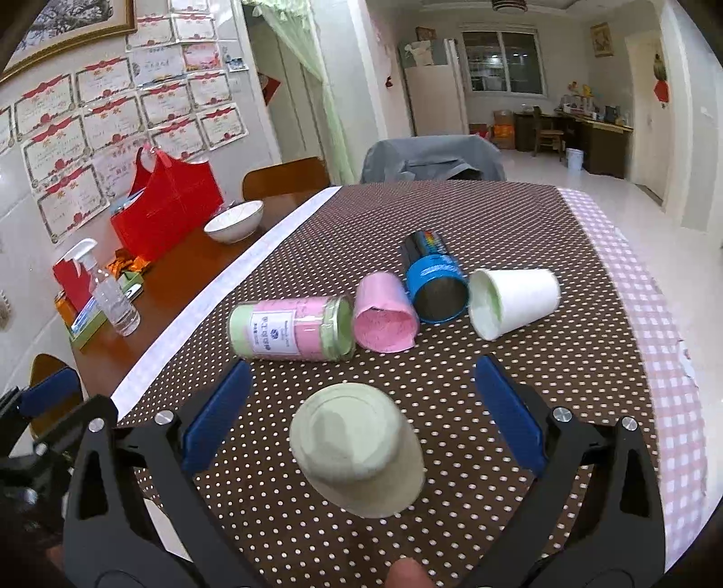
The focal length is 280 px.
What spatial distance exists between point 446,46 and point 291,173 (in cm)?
325.6

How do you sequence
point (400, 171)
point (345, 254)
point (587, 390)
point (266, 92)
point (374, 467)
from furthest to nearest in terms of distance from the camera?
point (266, 92) → point (400, 171) → point (345, 254) → point (587, 390) → point (374, 467)

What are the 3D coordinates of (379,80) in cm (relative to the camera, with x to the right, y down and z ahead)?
(15.0, -174.5, 199.5)

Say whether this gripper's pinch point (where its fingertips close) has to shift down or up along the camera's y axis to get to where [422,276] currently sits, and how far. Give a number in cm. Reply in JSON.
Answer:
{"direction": "up", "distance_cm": 4.0}

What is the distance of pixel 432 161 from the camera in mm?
889

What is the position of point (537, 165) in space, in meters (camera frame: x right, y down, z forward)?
(2.321, -1.520, 2.960)

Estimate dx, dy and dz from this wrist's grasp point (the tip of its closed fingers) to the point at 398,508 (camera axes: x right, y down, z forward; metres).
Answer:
(0.024, 0.126, 0.019)

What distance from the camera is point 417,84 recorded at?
300.2 cm

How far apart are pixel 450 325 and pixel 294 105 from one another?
2435 mm

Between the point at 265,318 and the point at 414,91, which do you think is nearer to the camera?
the point at 265,318

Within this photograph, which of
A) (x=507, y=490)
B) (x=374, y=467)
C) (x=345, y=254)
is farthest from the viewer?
(x=345, y=254)

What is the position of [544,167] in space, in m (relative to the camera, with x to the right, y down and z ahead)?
(2.387, -1.481, 2.893)

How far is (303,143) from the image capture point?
2.24 meters

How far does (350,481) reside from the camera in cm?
10.5

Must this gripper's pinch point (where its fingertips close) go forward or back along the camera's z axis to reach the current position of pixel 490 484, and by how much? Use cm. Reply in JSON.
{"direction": "forward", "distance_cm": 2.5}

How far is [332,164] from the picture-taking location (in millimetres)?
2368

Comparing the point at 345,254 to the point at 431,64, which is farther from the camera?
the point at 431,64

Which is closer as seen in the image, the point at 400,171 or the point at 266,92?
the point at 400,171

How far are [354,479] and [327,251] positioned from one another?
41.5cm

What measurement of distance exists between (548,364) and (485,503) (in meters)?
0.15

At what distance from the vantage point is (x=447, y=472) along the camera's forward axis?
6.85 inches

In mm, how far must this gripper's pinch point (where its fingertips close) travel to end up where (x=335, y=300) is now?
144

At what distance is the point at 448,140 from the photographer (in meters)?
0.85

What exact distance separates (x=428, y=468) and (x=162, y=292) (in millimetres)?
632

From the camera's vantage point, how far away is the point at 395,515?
0.15 m

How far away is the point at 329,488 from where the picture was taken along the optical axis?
0.11m

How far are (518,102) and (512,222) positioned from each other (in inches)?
191.91
